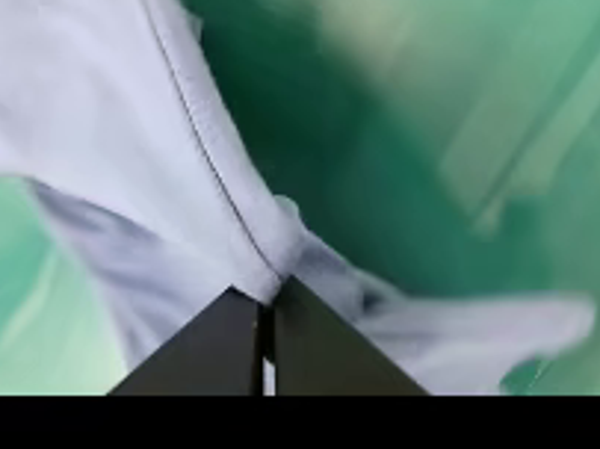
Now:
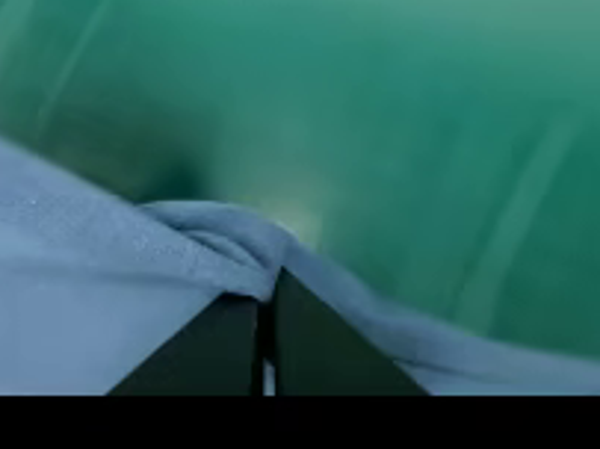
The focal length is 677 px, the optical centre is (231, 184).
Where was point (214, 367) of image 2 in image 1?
on the gripper
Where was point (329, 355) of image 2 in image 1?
on the gripper
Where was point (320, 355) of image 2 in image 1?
on the gripper
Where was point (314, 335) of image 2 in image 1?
on the gripper
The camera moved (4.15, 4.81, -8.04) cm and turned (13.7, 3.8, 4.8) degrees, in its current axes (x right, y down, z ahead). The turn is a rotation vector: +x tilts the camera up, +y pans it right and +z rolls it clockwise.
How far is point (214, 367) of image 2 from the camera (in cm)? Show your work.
Match in image 1: it moves with the camera, so can't triangulate
Depth by eye ≈ 11.1 cm
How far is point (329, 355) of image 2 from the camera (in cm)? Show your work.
Match in image 1: it moves with the camera, so can't triangulate
Depth by eye ≈ 11.6 cm
